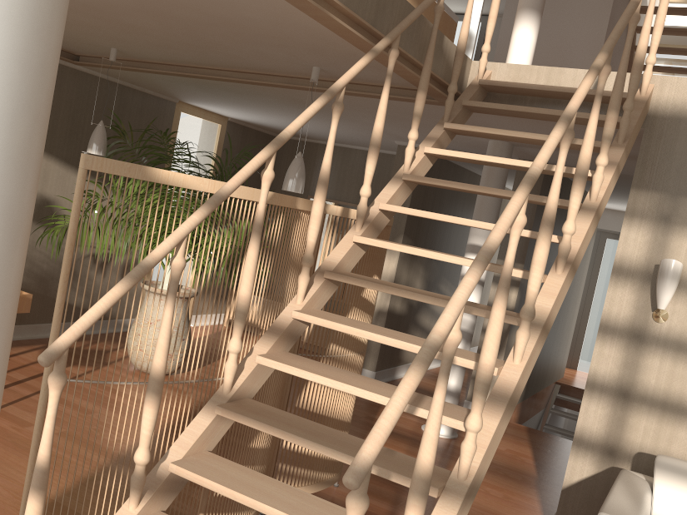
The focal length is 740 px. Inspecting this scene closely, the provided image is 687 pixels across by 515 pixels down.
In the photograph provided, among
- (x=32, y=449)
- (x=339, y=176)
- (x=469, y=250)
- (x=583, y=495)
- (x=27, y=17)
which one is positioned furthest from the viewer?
(x=339, y=176)

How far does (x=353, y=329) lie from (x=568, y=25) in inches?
247

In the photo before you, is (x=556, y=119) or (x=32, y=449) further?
(x=556, y=119)

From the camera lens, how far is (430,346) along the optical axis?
69.9 inches

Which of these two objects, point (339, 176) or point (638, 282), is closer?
point (638, 282)

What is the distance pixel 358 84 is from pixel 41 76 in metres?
3.12

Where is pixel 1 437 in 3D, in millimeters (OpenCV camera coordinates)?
(-1930, 1014, 4079)

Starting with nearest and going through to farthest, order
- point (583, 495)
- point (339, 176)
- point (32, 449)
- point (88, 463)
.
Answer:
point (32, 449)
point (88, 463)
point (583, 495)
point (339, 176)

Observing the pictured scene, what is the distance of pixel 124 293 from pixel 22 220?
0.35 meters

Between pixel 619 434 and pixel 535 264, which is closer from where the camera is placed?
pixel 535 264

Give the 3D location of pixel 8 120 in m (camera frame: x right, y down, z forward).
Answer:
(-0.91, -0.38, 1.98)

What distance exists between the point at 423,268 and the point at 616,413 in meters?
3.86

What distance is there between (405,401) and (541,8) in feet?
16.2

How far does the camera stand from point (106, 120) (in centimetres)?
665

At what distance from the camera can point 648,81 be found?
161 inches

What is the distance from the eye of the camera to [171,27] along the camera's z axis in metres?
4.29

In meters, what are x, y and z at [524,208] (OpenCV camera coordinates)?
(0.55, -0.15, 2.27)

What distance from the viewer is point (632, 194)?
13.9ft

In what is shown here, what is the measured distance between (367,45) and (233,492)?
212 centimetres

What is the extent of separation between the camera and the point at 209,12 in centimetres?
374

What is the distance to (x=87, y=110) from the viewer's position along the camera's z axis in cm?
643

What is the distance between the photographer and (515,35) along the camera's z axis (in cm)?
584

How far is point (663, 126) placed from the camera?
417 cm
